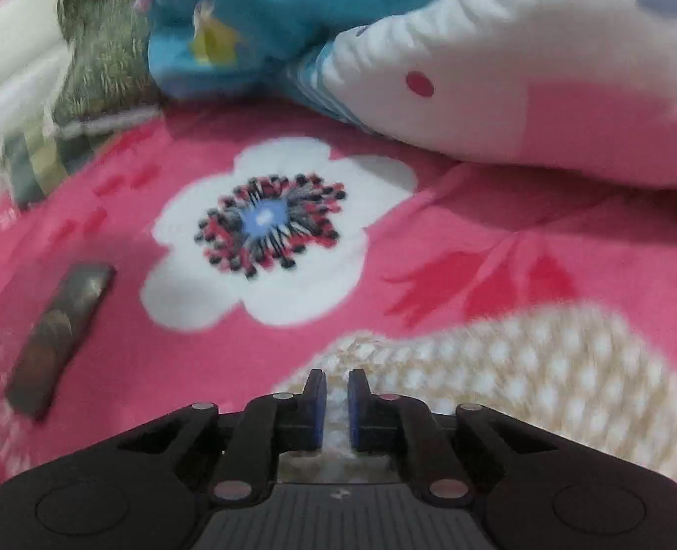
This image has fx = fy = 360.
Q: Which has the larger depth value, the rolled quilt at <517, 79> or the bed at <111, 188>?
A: the bed
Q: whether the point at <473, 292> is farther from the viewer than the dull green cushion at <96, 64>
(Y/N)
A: N
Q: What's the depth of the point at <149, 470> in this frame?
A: 58 millimetres
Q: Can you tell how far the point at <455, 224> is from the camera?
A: 293 millimetres
